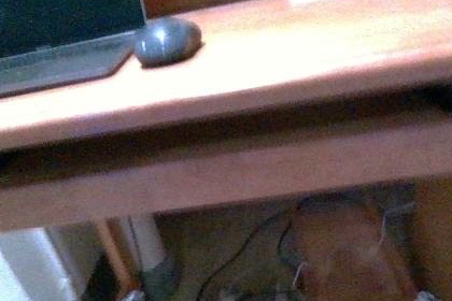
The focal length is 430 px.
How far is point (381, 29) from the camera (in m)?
0.401
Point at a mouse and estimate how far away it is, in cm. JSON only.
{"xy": [166, 41], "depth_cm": 42.0}
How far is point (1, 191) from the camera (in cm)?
40.2
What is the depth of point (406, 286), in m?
0.942
